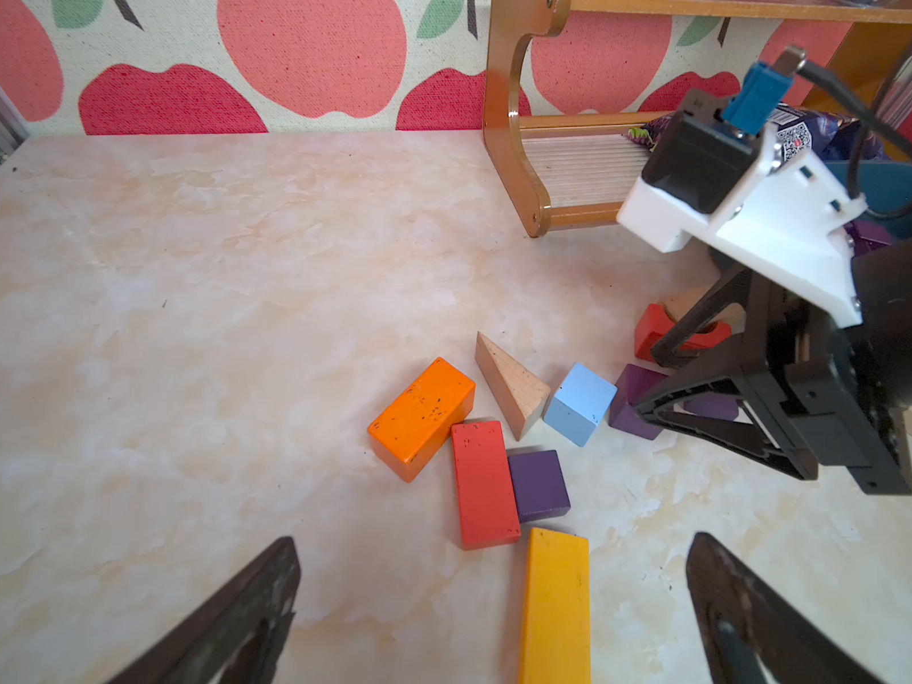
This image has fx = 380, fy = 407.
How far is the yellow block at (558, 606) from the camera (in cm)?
17.0
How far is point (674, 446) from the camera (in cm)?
24.4
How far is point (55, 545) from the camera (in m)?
0.184
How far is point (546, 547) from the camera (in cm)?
18.7
